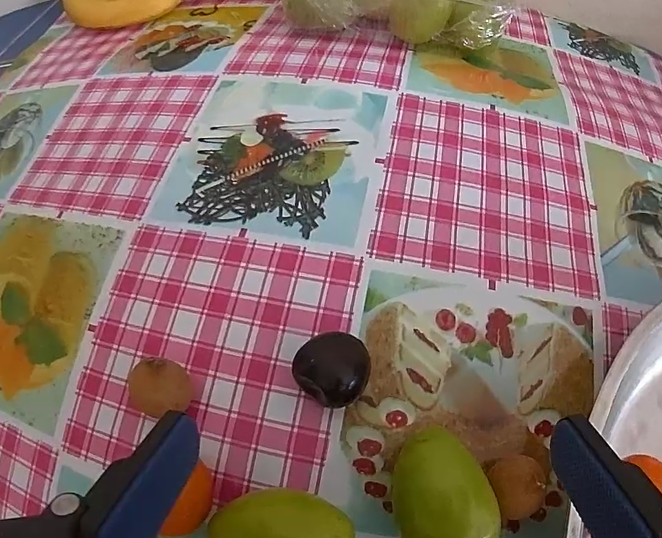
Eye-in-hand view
> What distance separates the spot at (423,111) from the spot at (320,373)?
A) 7.0 inches B) 15.4 inches C) 3.2 inches
A
> Say whether the spot at (190,448) is located less than 6 inches from the camera that shot this.
A) Yes B) No
A
> how far away is the spot at (281,281) from the camera in this shot
A) 3.6 inches B) 7.7 inches C) 5.3 inches D) 11.3 inches
B
> Tell me: the spot at (423,111) or the spot at (141,63), which is nearer the camera?
A) the spot at (141,63) B) the spot at (423,111)
B
